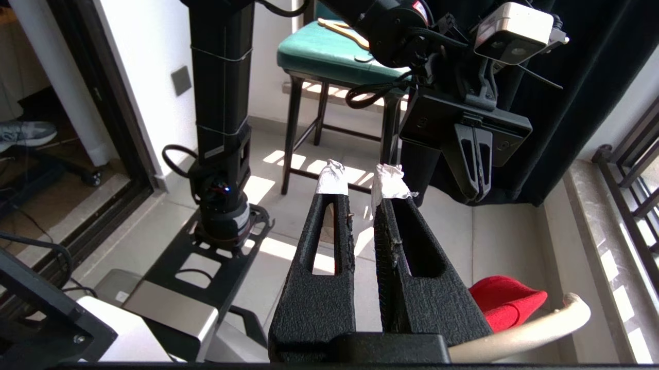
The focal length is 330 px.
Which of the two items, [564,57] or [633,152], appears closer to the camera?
[564,57]

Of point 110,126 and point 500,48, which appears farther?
point 110,126

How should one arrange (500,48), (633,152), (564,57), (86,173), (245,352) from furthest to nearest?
(86,173), (633,152), (245,352), (564,57), (500,48)

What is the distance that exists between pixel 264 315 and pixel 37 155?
1209mm

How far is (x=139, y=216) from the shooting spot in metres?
1.300

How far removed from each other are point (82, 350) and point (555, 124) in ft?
2.110

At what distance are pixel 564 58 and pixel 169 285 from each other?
0.697 metres

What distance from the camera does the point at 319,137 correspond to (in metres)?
1.603

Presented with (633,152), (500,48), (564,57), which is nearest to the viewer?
(500,48)

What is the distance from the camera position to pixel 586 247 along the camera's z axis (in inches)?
37.00

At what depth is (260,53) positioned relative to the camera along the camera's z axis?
1510 millimetres

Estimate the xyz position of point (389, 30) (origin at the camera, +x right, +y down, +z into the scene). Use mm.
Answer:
(56, -153, 321)

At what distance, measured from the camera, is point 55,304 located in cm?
24.7

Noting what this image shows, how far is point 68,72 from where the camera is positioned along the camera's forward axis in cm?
110.8

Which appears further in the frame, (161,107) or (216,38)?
(161,107)

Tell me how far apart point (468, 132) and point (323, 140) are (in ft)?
4.530

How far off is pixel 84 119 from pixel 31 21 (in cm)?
34.1

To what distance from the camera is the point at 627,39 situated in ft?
1.501

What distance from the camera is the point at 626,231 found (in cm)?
92.5

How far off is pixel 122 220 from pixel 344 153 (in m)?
0.977

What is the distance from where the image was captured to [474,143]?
0.312 meters

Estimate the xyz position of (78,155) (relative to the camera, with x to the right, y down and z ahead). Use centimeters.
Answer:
(-109.9, -14.2, 143.5)

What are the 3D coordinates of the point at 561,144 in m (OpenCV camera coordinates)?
(0.395, -0.076, 0.565)
